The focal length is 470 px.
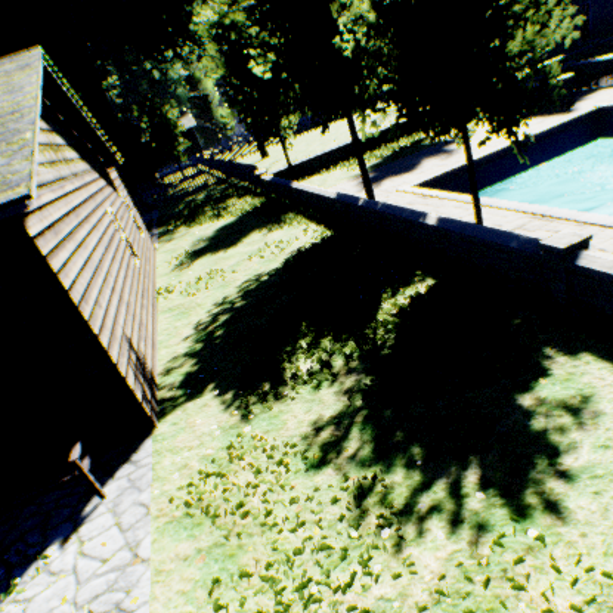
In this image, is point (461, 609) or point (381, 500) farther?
point (381, 500)

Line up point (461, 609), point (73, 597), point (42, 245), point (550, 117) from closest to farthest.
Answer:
point (461, 609) → point (73, 597) → point (42, 245) → point (550, 117)

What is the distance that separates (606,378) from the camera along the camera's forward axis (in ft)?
15.6

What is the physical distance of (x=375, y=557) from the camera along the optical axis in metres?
3.81

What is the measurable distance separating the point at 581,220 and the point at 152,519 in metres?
8.49

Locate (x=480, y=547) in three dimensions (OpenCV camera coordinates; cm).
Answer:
(143, 197, 354)

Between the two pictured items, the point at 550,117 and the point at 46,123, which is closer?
the point at 46,123

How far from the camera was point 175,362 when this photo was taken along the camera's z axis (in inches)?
365

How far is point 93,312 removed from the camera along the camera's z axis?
7.00 meters

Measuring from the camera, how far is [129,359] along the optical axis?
7.57m

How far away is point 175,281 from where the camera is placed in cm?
1502

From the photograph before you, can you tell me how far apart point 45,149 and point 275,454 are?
7.21m

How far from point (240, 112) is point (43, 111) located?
37.3ft

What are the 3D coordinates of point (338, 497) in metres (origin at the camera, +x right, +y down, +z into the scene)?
(0.34, 1.96, 4.60)

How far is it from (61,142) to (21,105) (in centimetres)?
450

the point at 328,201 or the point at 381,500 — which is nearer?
the point at 381,500

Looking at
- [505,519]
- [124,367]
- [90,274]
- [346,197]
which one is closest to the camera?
[505,519]

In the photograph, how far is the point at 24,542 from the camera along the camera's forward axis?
577cm

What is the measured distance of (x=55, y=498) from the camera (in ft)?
21.1

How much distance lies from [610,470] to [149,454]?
5.64m

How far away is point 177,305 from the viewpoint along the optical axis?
12666 mm

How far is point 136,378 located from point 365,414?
12.3 ft

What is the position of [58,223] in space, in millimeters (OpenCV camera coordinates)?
(-3667, -1158, 7578)
